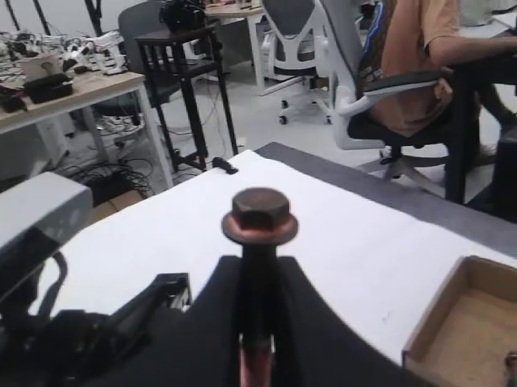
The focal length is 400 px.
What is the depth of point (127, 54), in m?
2.331
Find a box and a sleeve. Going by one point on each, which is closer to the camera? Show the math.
Box: pixel (460, 343), depth ~ 39.7 cm
Sleeve: pixel (440, 14), depth ~ 129.6 cm
Compare the depths: 39.7 < 129.6
Closer to the camera: box
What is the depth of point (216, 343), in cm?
7.3
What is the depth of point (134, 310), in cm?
20.2
